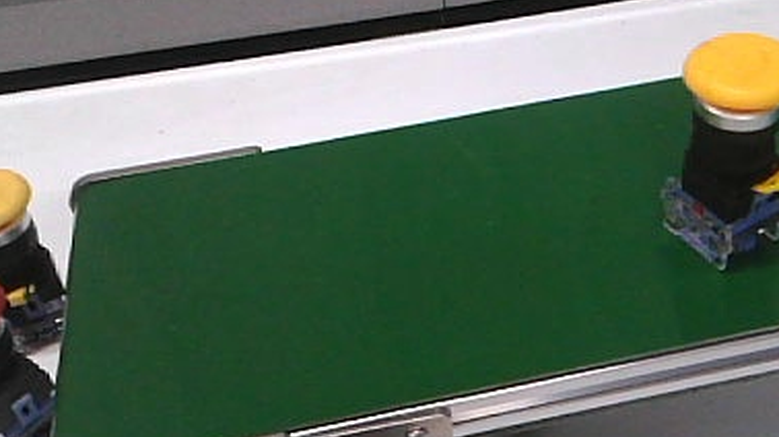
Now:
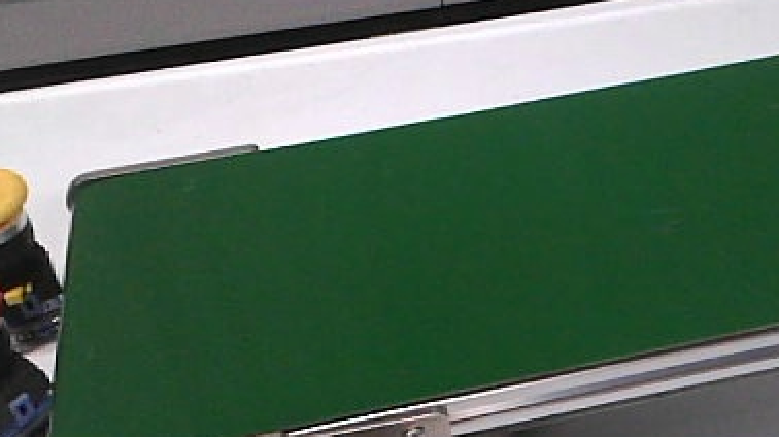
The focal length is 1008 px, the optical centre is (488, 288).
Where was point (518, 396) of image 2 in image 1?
[520, 398]
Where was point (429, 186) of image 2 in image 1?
[432, 188]
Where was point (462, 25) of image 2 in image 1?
[464, 27]
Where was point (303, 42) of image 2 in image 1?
[306, 43]
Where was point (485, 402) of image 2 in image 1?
[487, 404]
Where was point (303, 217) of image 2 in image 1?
[306, 218]
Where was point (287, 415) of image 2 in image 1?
[290, 416]
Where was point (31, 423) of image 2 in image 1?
[35, 424]
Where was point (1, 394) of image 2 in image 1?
[4, 395]
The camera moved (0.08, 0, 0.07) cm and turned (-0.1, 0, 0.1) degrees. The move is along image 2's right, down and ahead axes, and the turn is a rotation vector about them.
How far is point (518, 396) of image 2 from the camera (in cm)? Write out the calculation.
Same point in image 1: (520, 398)
Lens distortion: small
Corrected for the turn = (520, 398) rotated by (0.1, 0, -0.1) degrees = (520, 396)
Parallax in x = 520 − 518 = 2 px, too small to triangulate
Depth ≈ 33.7 cm
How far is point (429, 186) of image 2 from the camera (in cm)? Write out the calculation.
Same point in image 1: (432, 188)
Lens distortion: small
Corrected for the turn = (432, 188) rotated by (0.1, 0, -0.1) degrees = (432, 186)
Parallax in x = 432 − 429 = 3 px, too small to triangulate
Depth ≈ 40.6 cm
